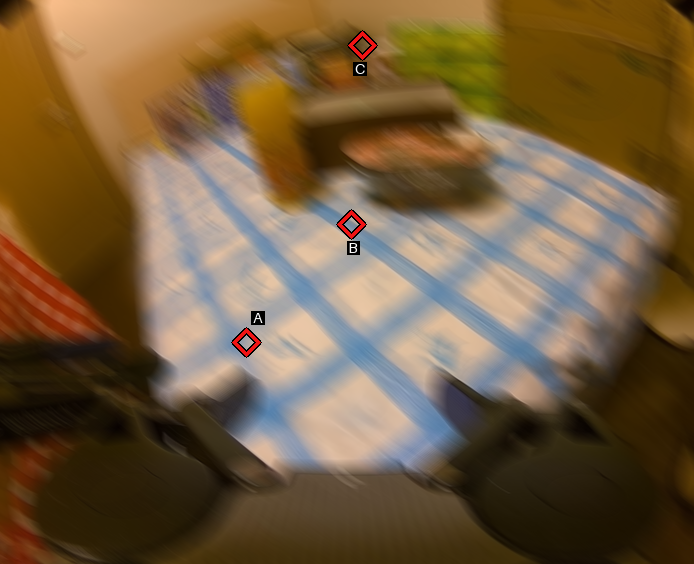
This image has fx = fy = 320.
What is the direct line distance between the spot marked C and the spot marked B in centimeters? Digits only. 151.0
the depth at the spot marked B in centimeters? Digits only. 47.1
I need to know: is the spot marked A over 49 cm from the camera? no
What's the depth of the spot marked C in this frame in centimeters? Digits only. 133.0
